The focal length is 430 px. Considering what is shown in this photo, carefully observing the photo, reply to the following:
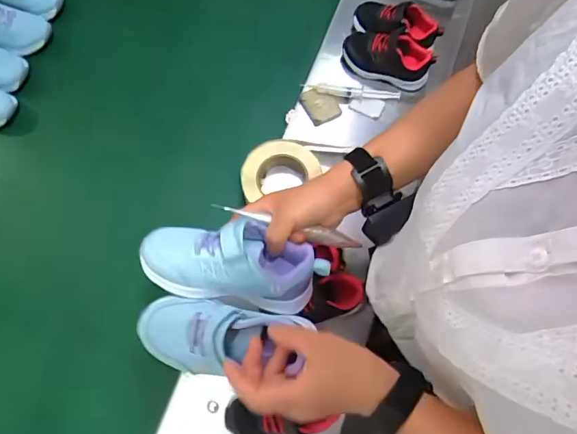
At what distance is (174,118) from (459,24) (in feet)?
2.315

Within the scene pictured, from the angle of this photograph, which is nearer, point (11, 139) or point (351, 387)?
point (351, 387)

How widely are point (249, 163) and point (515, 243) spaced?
1.595ft

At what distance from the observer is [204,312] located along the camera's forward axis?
412 millimetres

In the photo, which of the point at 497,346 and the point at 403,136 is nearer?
the point at 497,346

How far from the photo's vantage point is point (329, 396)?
0.337 m

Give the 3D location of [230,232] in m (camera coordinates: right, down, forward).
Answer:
(-0.055, 0.015, 0.406)

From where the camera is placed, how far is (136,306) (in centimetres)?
83.2

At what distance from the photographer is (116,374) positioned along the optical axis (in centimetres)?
80.4

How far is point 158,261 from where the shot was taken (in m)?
0.430

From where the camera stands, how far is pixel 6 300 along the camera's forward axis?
0.747 m

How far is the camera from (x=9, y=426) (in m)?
0.715

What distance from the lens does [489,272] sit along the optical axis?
244mm

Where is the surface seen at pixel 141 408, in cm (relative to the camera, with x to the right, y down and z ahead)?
(-27.7, 35.9, 80.4)

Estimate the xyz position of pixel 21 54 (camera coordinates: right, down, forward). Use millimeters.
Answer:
(-499, -303, 789)

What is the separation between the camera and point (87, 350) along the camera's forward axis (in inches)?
31.23

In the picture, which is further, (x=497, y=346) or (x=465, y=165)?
(x=465, y=165)

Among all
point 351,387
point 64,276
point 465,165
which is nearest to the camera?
point 465,165

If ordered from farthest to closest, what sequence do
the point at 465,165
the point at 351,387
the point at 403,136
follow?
the point at 403,136 → the point at 351,387 → the point at 465,165

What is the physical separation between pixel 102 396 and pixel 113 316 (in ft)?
0.471

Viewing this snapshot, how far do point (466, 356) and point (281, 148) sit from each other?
486 millimetres

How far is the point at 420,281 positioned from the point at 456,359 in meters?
0.057

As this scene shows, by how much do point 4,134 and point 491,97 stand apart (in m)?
0.807
